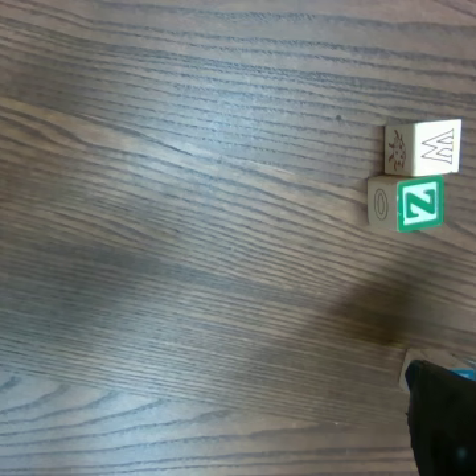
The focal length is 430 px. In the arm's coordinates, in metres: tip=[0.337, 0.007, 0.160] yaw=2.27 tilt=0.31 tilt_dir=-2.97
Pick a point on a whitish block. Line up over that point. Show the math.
Whitish block: at (422, 143)
Where the gripper would land: (132, 242)
Offset right in the image ≈ 0.162 m
Offset up in the image ≈ 0.060 m
Image right, in the arm's axes = (cos(yaw), sin(yaw)) = (cos(2.27), sin(2.27)) = (-0.644, 0.765)
Image up, in the arm's axes = (-sin(yaw), cos(yaw)) = (-0.765, -0.644)
Move = offset right × image right + offset up × image up = 0.162 × (-0.644, 0.765) + 0.060 × (-0.765, -0.644) = (-0.150, 0.085) m
Target = tip + move = (0.337, 0.007) + (-0.150, 0.085) = (0.187, 0.092) m
Length of the move = √((-0.150)² + 0.085²) = 0.172 m
Lined up before the move (within 0.02 m)? 0.172 ≥ 0.02, so no
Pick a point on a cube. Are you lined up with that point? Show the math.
Cube: at (405, 198)
Where the gripper would land: (132, 242)
Offset right in the image ≈ 0.155 m
Offset up in the image ≈ 0.029 m
Image right, in the arm's axes = (cos(yaw), sin(yaw)) = (cos(2.27), sin(2.27)) = (-0.644, 0.765)
Image up, in the arm's axes = (-sin(yaw), cos(yaw)) = (-0.765, -0.644)
Move = offset right × image right + offset up × image up = 0.155 × (-0.644, 0.765) + 0.029 × (-0.765, -0.644) = (-0.122, 0.100) m
Target = tip + move = (0.337, 0.007) + (-0.122, 0.100) = (0.215, 0.107) m
Length of the move = √((-0.122)² + 0.100²) = 0.158 m
Lined up (within 0.02 m)? 0.158 ≥ 0.02, so no
